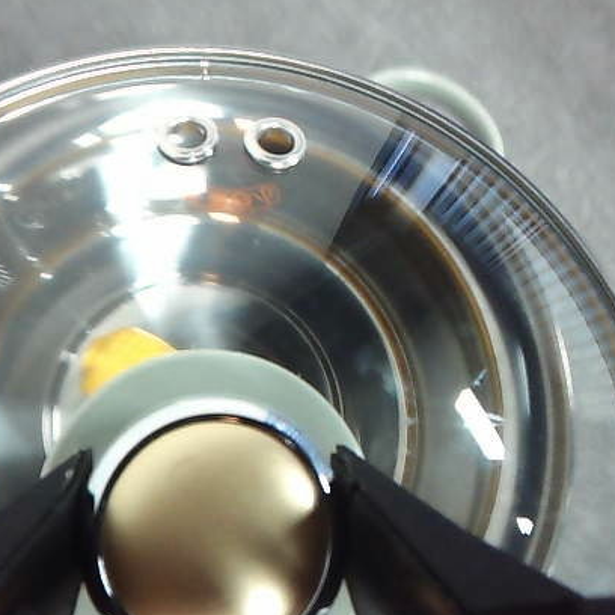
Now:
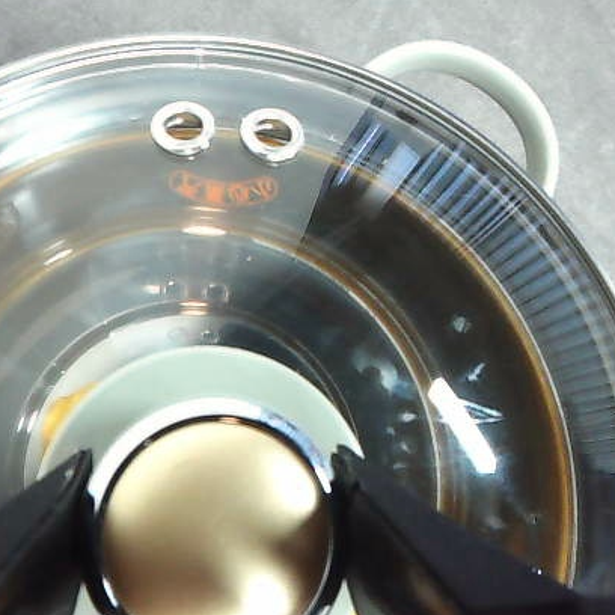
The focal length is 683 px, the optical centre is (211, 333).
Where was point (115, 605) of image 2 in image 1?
moved
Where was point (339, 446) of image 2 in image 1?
moved
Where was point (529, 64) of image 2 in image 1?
[496, 112]
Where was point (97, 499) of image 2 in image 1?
moved
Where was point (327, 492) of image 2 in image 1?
moved
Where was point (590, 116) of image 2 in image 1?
[545, 157]
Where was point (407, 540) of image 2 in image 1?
on the gripper
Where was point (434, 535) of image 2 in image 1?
on the gripper
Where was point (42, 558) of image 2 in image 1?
on the gripper
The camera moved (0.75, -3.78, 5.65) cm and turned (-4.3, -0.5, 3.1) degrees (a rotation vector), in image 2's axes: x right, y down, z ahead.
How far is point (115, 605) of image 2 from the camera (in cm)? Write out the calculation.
Match in image 1: it moved, so can't triangulate
Depth by eye ≈ 10.6 cm
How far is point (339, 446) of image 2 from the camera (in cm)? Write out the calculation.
Match in image 1: it moved, so can't triangulate
Depth by eye ≈ 12.9 cm
